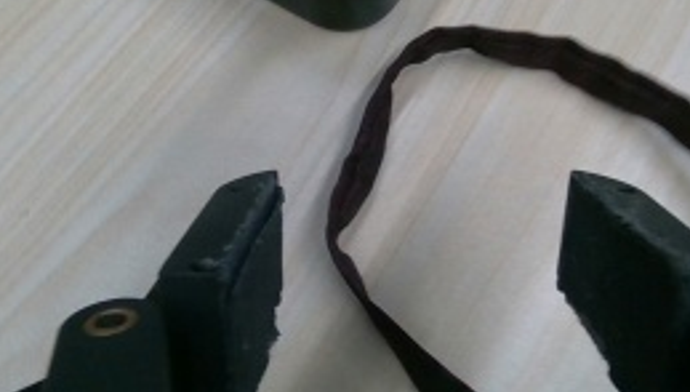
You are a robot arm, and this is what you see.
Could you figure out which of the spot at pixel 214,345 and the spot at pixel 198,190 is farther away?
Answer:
The spot at pixel 198,190 is the more distant one.
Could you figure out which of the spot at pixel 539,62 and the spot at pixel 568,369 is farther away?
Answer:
The spot at pixel 539,62 is the more distant one.
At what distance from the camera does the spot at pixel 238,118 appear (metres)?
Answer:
About 0.17m from the camera.
